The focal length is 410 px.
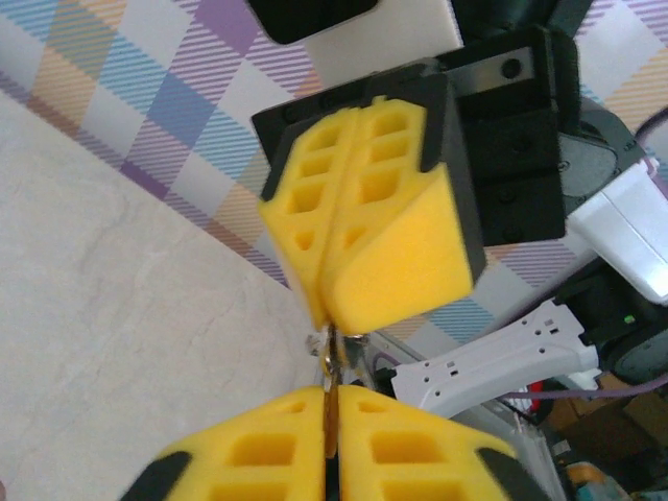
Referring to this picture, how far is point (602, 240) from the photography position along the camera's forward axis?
27.5cm

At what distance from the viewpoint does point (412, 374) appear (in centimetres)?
45.1

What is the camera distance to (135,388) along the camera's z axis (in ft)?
1.412

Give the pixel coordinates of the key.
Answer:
(332, 374)

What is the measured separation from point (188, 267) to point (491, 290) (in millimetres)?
522

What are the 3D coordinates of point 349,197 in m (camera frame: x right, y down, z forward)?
(0.005, -0.012, 0.094)

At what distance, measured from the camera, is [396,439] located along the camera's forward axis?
0.070 meters

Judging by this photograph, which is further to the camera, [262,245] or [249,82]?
[262,245]

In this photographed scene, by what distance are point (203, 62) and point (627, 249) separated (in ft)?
1.940

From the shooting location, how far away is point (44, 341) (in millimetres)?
406

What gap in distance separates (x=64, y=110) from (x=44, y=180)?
204 mm

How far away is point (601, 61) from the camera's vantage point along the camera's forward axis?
55.3 centimetres

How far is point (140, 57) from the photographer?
623 millimetres

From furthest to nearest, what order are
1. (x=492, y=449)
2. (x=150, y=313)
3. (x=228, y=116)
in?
(x=228, y=116) → (x=150, y=313) → (x=492, y=449)

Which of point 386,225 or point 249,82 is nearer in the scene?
point 386,225

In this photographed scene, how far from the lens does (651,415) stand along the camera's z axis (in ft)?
8.351

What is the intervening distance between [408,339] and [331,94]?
731 millimetres

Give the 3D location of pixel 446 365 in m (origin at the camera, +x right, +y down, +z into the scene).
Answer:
(0.127, 0.122, 0.439)
